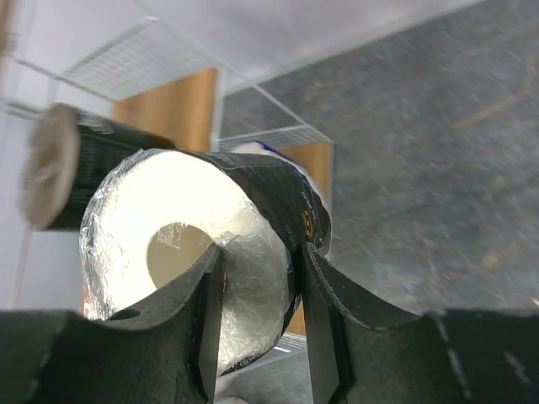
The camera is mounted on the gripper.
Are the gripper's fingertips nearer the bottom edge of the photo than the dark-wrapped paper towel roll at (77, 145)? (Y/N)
Y
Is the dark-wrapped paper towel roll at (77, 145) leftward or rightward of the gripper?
left
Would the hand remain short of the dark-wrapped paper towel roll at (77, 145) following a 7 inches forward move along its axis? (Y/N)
N
